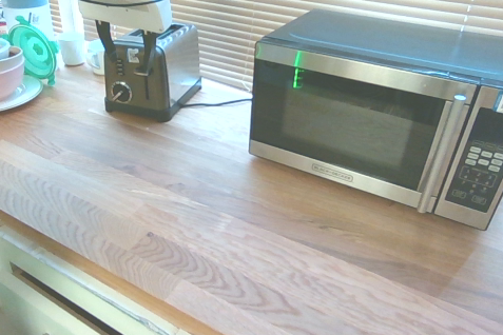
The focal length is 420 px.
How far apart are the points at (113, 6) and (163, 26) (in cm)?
10.9
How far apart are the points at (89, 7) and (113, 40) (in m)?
0.08
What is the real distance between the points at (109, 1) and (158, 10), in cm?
11.3
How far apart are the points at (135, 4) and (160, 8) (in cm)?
5.7
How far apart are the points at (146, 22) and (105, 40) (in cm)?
12.7
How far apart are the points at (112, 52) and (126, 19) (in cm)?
10.2
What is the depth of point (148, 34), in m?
0.79
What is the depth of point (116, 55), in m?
0.88
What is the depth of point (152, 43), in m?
0.81
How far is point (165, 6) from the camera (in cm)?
73.8
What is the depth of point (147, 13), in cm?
75.0
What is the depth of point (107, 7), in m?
0.79
